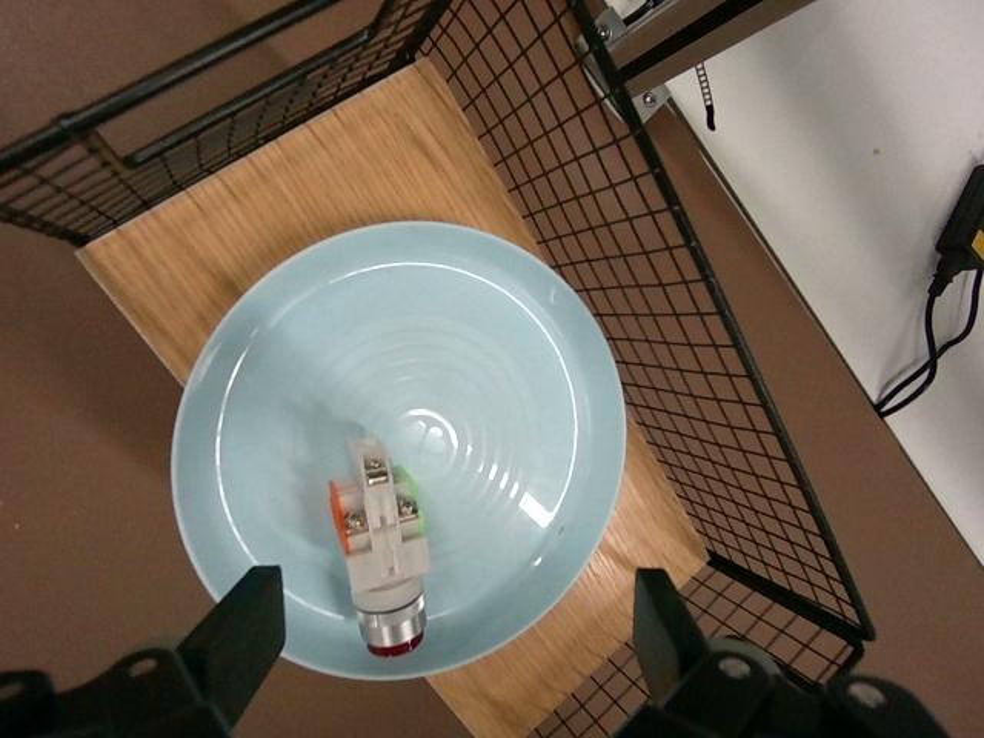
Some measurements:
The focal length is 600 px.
Operator: Need the button located at [382, 531]'s length.
1) 5 inches
2) 2 inches
3) 3 inches
Robot: 3
Operator: Please work out how wide the button located at [382, 531] is.
1) 1 inch
2) 2 inches
Robot: 1
Operator: Which of the button located at [382, 531] and the plate located at [462, 354] is the camera farther from?
1) the plate
2) the button
Robot: 1
